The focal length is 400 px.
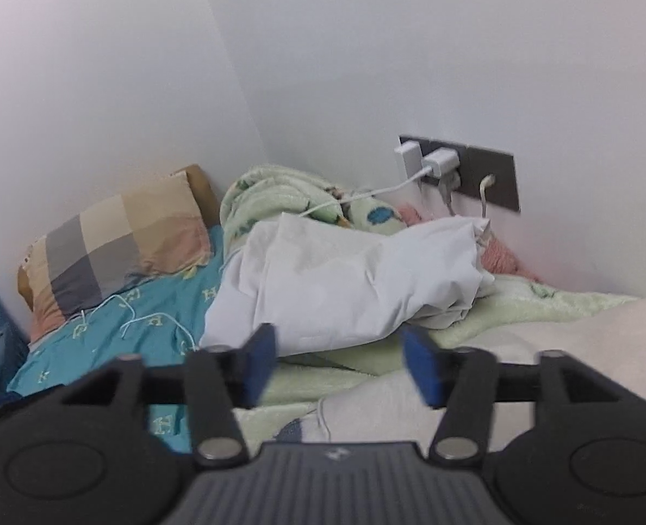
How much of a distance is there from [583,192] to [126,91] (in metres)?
1.461

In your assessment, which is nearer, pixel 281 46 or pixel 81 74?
pixel 281 46

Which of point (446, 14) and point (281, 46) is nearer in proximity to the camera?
point (446, 14)

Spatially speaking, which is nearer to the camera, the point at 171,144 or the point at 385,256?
the point at 385,256

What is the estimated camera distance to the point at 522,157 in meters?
0.476

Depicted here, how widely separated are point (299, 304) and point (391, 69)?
46.1cm

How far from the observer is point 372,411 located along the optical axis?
1.072ft

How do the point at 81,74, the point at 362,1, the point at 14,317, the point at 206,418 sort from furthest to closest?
the point at 14,317
the point at 81,74
the point at 362,1
the point at 206,418

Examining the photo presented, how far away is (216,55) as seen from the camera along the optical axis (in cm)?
136.6

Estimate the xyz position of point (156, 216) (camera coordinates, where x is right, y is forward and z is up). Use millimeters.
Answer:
(-554, 1258, 146)

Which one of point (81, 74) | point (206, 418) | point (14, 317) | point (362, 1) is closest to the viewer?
point (206, 418)

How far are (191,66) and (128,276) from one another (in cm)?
80.9

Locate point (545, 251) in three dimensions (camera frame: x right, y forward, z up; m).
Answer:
(0.320, 0.522, 0.012)

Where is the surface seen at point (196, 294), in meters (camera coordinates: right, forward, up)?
(-0.328, 1.012, -0.084)

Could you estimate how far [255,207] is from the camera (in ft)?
2.287

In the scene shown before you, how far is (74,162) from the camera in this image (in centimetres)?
127.6

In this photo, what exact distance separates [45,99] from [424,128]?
1358 millimetres

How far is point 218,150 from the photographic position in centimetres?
150.2

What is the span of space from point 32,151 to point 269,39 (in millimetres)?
988

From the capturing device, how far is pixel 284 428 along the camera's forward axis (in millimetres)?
373

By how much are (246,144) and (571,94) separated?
4.419ft

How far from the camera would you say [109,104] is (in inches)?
49.78

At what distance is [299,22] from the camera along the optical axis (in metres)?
0.803
